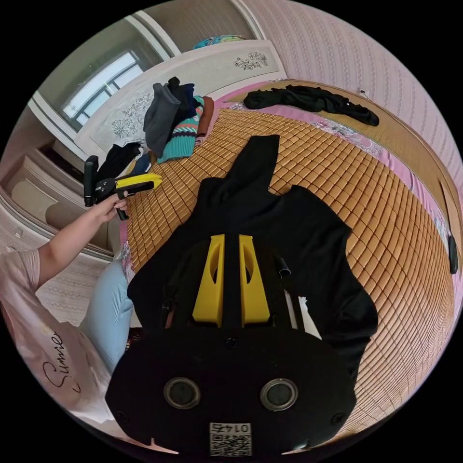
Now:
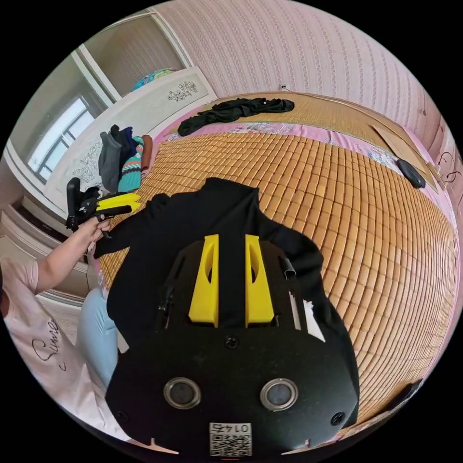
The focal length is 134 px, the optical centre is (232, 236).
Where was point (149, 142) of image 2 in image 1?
[210, 106]
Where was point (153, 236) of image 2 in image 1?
[206, 231]
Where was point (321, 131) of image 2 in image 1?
[405, 170]
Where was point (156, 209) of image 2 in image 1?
[216, 196]
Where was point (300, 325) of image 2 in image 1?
on the gripper
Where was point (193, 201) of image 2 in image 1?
[268, 205]
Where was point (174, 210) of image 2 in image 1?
[240, 207]
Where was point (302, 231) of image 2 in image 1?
[370, 290]
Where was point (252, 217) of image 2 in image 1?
[335, 257]
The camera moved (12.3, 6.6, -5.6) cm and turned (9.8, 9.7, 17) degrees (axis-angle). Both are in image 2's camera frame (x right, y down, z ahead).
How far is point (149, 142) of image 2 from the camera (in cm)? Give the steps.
In image 1: (210, 106)
Lens distortion: too large to triangulate
Estimated depth ≈ 56.4 cm
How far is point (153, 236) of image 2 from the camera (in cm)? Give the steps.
In image 1: (206, 231)
Lens distortion: too large to triangulate
Estimated depth ≈ 35.2 cm
